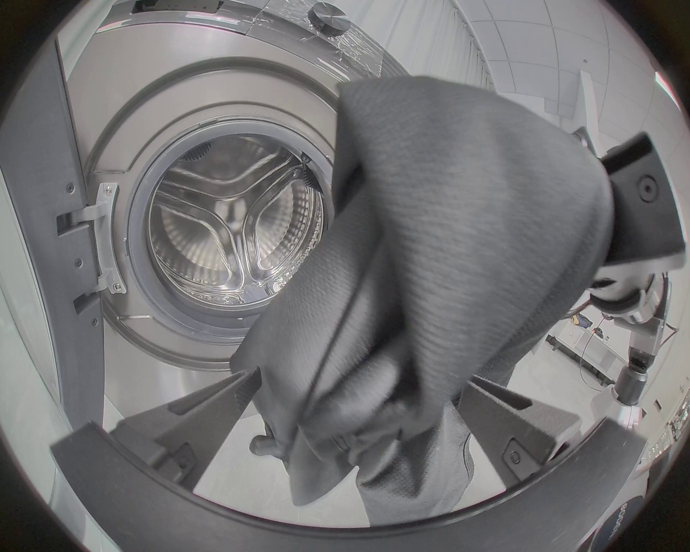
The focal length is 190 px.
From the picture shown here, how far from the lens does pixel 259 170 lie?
42.8 cm

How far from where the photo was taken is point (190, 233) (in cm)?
38.9

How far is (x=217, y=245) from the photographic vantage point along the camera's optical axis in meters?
0.45

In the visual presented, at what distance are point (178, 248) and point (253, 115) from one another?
410 millimetres

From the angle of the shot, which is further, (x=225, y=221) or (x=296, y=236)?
(x=296, y=236)

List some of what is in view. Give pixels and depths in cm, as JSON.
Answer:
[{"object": "drum", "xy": [230, 216], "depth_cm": 42.7}]

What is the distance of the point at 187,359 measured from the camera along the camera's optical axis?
232mm

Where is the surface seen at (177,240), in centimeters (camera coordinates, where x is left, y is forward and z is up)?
(42.7, 37.4, 9.0)

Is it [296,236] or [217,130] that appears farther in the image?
[296,236]

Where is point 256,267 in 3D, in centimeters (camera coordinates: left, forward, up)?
(27.8, 55.2, 2.3)

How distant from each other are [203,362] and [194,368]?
19mm

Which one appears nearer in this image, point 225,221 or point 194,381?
point 194,381

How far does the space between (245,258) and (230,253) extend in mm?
49

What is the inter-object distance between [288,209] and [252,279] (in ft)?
0.81

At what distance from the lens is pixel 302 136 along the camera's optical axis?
20.1 cm

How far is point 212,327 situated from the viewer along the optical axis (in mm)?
249

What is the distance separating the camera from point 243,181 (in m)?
0.41

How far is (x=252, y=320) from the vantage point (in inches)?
12.71
